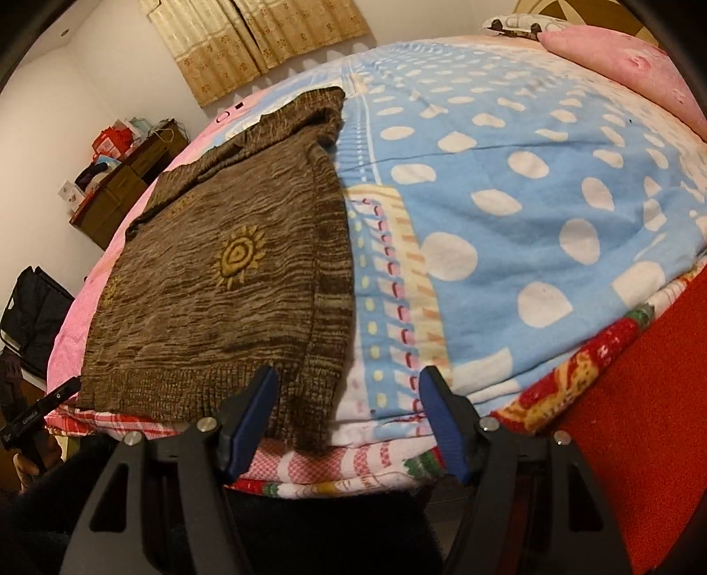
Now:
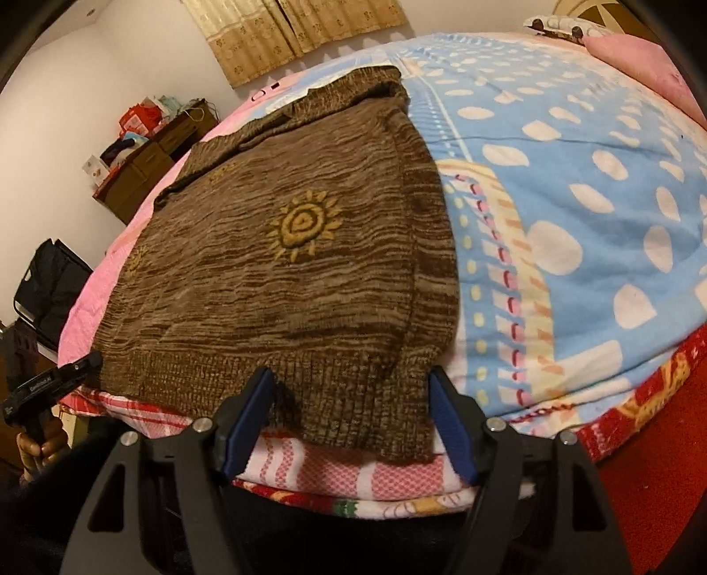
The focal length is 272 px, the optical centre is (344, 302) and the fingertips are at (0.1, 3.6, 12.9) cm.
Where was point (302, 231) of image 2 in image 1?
[236, 262]
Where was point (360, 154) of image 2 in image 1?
[286, 188]
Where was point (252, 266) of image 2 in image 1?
[200, 293]
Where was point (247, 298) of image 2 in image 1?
[196, 321]
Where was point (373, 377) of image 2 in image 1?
[279, 380]
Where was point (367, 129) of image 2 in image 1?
[296, 162]
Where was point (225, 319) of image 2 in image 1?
[182, 339]
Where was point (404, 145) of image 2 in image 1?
[320, 177]
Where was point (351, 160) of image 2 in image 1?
[279, 195]
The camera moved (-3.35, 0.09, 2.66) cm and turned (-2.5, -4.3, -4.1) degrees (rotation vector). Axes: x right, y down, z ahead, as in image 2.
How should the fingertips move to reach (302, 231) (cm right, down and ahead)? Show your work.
Match in image 1: (236, 262)
Lens distortion: too large to triangulate
Estimated depth ≈ 14.8 cm
Right of the camera ≈ -2.4 cm
Down from the camera ≈ -4.0 cm
From the fingertips = (right, down, depth) − fingertips = (-2.4, -4.0, 14.8) − (0.1, 3.6, 12.9) = (-2.5, -7.6, 1.9) cm
Would closing now pinch that exact spot? no
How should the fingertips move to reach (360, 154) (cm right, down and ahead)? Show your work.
Match in image 1: (286, 188)
Lens distortion: too large to triangulate
Estimated depth ≈ 15.7 cm
Right of the camera ≈ 1.1 cm
Down from the camera ≈ -9.6 cm
From the fingertips = (right, down, depth) − fingertips = (1.1, -9.6, 15.7) − (0.1, 3.6, 12.9) = (1.0, -13.2, 2.8) cm
Would closing now pinch that exact spot? no
